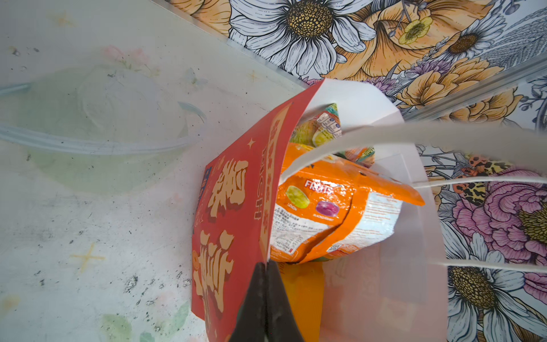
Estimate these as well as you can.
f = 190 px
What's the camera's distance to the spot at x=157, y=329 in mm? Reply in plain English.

I'd say 253 millimeters.

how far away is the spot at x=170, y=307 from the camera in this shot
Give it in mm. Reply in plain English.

The spot at x=170, y=307 sits about 266 millimeters away.

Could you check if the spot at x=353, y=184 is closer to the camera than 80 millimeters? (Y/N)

N

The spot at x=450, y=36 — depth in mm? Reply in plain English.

Estimated at 461 millimeters.

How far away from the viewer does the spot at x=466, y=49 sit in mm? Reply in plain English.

Its depth is about 490 millimeters.

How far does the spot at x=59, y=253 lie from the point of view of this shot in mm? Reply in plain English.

The spot at x=59, y=253 sits about 224 millimeters away.

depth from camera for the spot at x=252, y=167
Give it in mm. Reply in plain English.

Somewhere near 134 millimeters.

